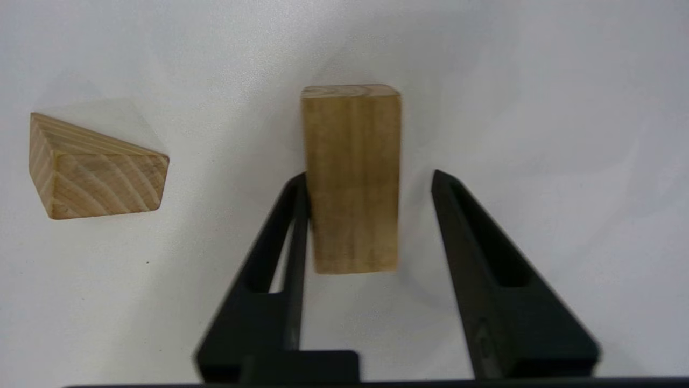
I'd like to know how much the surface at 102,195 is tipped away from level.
Around 46 degrees.

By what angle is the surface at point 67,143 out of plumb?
Around 0 degrees.

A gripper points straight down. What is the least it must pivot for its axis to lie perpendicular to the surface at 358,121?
Around 1 degree.

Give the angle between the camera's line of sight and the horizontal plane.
Around 67 degrees.

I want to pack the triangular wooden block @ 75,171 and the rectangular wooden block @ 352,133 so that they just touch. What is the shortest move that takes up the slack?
Around 5.3 centimeters.

